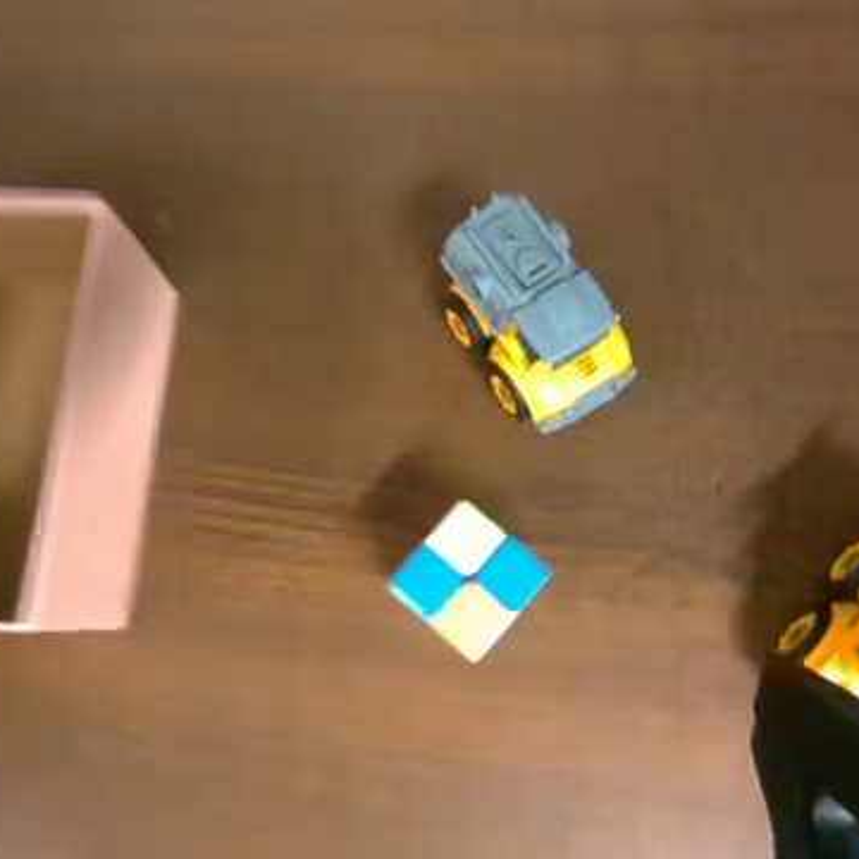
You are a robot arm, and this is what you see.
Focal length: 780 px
The real-world width of the toy vehicle @ (528, 309) is close to 7.0 centimeters.
The actual length of the toy vehicle @ (528, 309) is close to 10.9 centimeters.
From the viewpoint of this photo, the toy vehicle @ (528, 309) is 34.4 centimeters away.
